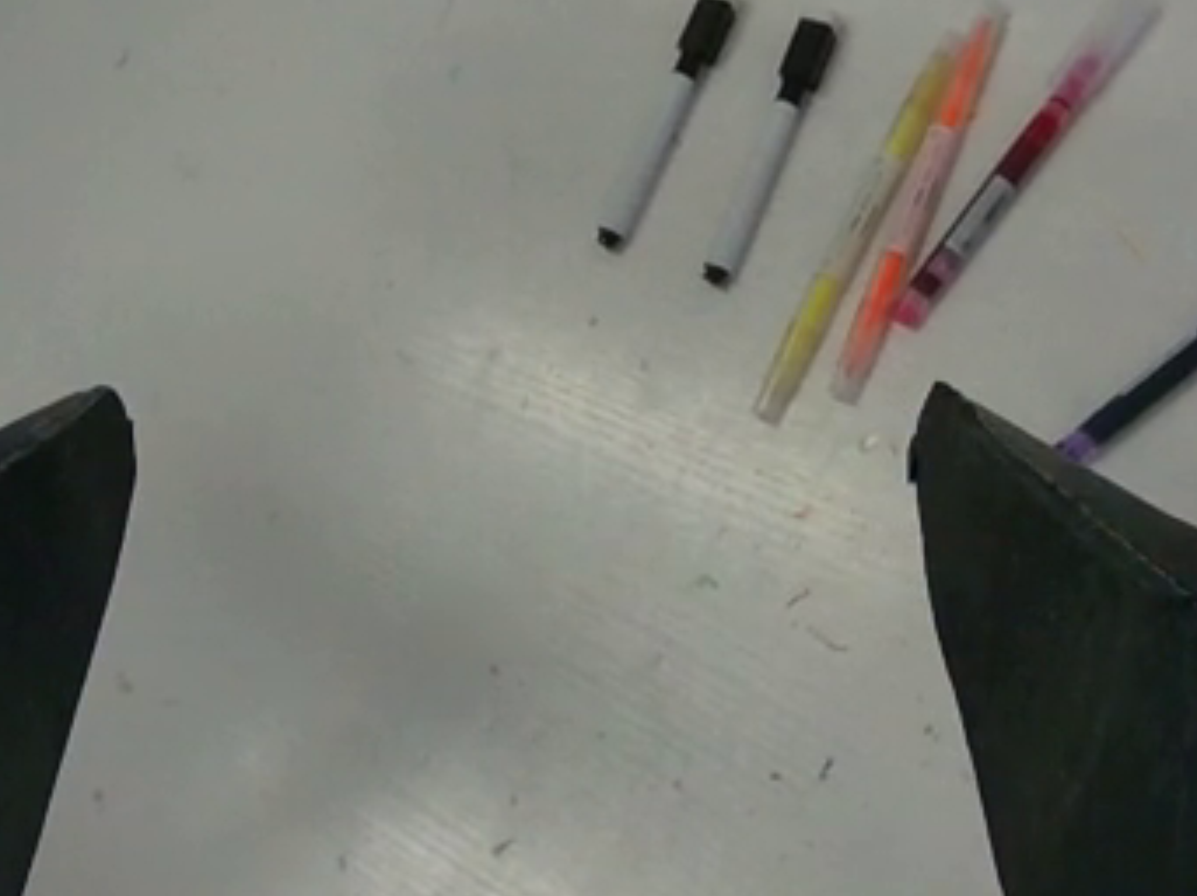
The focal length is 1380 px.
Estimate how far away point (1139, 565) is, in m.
0.097
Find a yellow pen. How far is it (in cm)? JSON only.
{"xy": [897, 152], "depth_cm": 48.2}
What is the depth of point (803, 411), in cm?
46.4
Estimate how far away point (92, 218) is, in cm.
60.8
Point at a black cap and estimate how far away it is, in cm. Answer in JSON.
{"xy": [810, 47], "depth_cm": 50.2}
